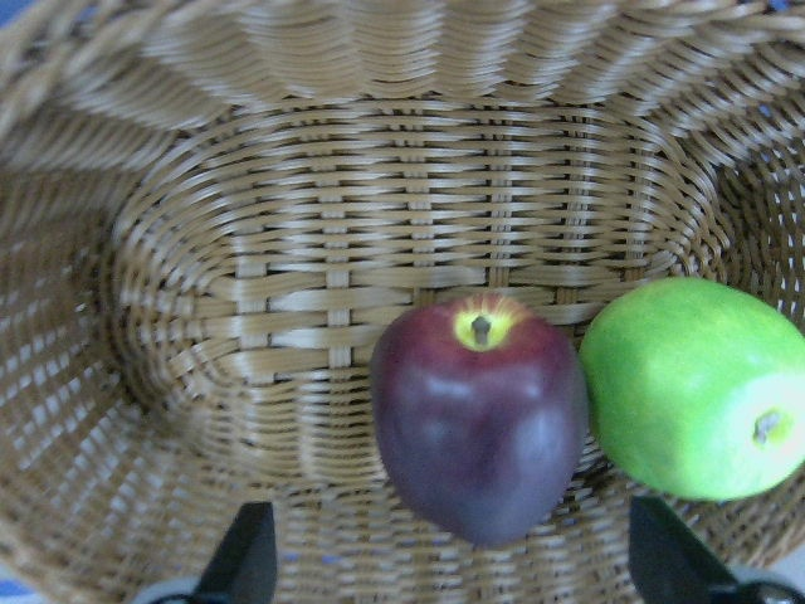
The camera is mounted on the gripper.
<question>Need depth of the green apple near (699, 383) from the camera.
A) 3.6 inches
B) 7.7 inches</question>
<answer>B</answer>
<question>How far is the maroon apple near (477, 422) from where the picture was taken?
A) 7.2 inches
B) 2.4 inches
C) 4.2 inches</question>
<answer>A</answer>
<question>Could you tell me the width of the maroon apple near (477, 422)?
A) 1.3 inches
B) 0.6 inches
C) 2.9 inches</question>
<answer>C</answer>
